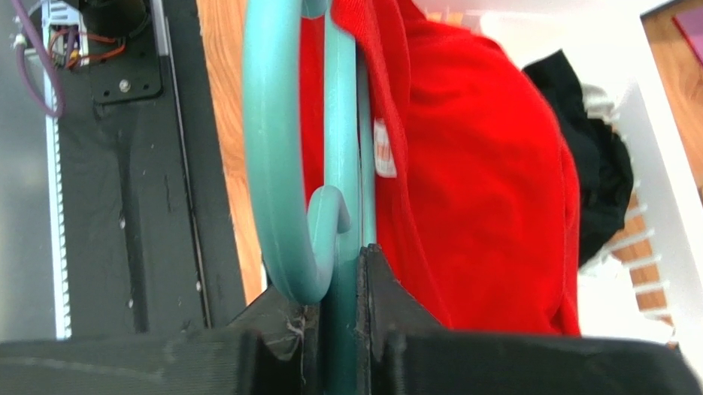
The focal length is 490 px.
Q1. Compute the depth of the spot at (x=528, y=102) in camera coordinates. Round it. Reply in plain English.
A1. The depth is 0.29 meters.

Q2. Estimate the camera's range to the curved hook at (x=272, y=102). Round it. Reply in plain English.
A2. The depth is 0.07 meters.

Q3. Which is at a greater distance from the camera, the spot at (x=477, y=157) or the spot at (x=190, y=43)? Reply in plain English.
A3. the spot at (x=190, y=43)

